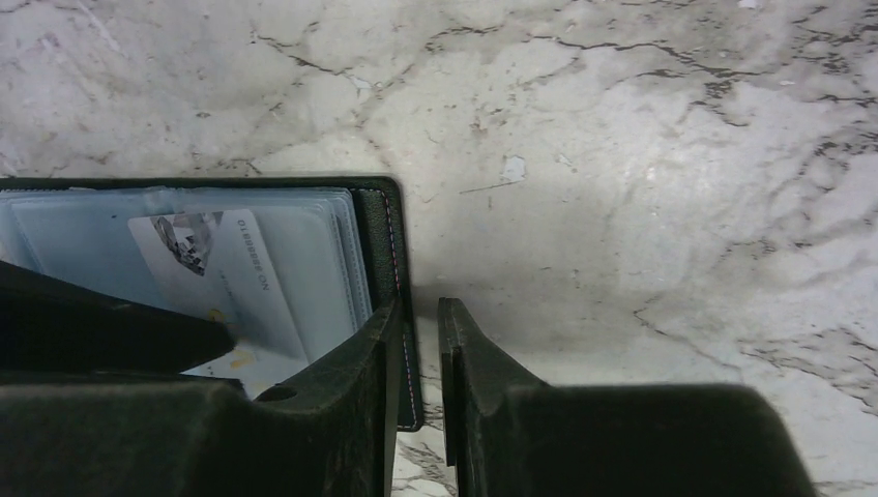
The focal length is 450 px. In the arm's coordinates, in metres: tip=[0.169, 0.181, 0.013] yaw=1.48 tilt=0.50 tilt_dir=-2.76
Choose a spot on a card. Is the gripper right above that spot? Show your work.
Card: at (202, 249)
Spot straight below the gripper: (424, 301)
Gap right in the image ~ -0.077 m
Gap up in the image ~ 0.015 m
Image right, in the arm's axes = (cos(yaw), sin(yaw)) = (cos(1.48), sin(1.48)) = (0.091, 0.996)
Image up, in the arm's axes = (-sin(yaw), cos(yaw)) = (-0.996, 0.091)
Move = gap right * image right + gap up * image up = -0.077 * (0.091, 0.996) + 0.015 * (-0.996, 0.091) = (-0.022, -0.075) m
Goal = tip + move = (0.169, 0.181) + (-0.022, -0.075) = (0.147, 0.106) m
Length of the move = sqrt((-0.022)**2 + (-0.075)**2) = 0.078 m
Lined up (within 0.02 m)? 0.078 >= 0.02, so no
